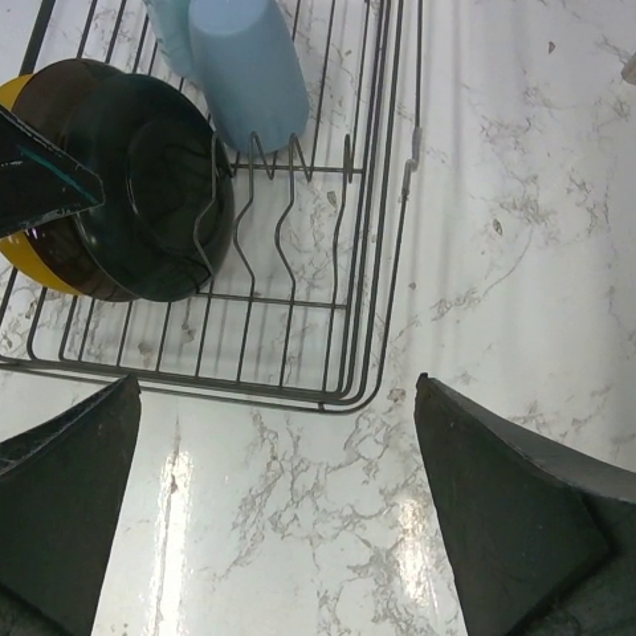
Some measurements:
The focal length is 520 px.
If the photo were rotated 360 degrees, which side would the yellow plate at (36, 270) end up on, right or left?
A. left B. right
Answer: A. left
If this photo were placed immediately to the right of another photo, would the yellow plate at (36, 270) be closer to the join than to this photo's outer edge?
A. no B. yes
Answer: B. yes
